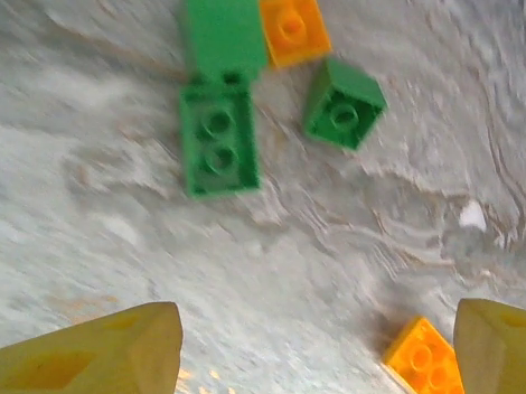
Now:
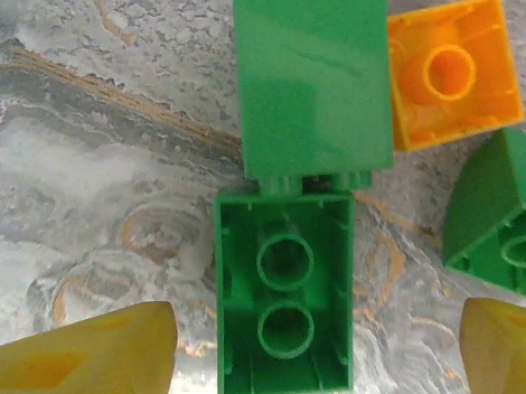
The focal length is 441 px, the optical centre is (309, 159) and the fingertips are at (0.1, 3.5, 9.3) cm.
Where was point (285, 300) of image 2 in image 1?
[222, 145]
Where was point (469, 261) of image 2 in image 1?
[316, 128]
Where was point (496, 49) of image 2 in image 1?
[314, 15]
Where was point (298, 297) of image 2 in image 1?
[228, 144]
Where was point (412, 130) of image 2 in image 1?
[277, 55]
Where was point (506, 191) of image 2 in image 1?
[325, 81]
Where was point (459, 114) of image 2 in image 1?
[300, 48]
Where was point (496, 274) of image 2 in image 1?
[331, 136]
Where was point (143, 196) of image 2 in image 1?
[129, 104]
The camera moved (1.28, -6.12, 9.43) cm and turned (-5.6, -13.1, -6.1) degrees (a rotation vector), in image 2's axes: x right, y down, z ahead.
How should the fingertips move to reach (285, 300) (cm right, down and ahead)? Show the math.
Match in image 1: (222, 145)
Lens distortion: small
Without the rotation = (222, 145) rotated by (5.6, 13.1, 6.1) degrees = (328, 98)
Shift in y = 98 - 300 = -202 px
Pixels from centre = 98 - 159 = -61 px
Depth = (focal length * move down - pixels from centre * move ahead) / shift = (441 * (-6.12) - (-61) * 9.43) / (-202) = (-2698.92 - (-575.23)) / (-202) = -2123.69 / (-202) = 10.5 cm
Right of the camera = (x - centre x) * depth / focal length = (285 - 309) * 10.5 / 441 = -0.6 cm
Down from the camera = (y - centre y) * depth / focal length = (300 - 159) * 10.5 / 441 = 3.4 cm
Offset = (right, down, depth) - fingertips = (-0.6, 3.4, 10.5) - (0.1, 3.5, 9.3) = (-0.7, -0.1, 1.2) cm
Would closing now pinch that exact spot? maybe
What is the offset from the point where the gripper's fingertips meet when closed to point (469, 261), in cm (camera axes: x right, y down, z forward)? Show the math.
Match in image 1: (316, 128)
Lens distortion: small
Without the rotation = (316, 128) rotated by (5.6, 13.1, 6.1) degrees = (425, 89)
Shift in y = 89 - 261 = -172 px
Pixels from centre = 89 - 159 = -70 px
Depth = (focal length * move down - pixels from centre * move ahead) / shift = (441 * (-6.12) - (-70) * 9.43) / (-172) = (-2698.92 - (-660.1)) / (-172) = -2038.82 / (-172) = 11.9 cm
Right of the camera = (x - centre x) * depth / focal length = (469 - 309) * 11.9 / 441 = 4.3 cm
Down from the camera = (y - centre y) * depth / focal length = (261 - 159) * 11.9 / 441 = 2.8 cm
Offset = (right, down, depth) - fingertips = (4.3, 2.8, 11.9) - (0.1, 3.5, 9.3) = (4.2, -0.7, 2.6) cm
Would closing now pinch that exact spot? no
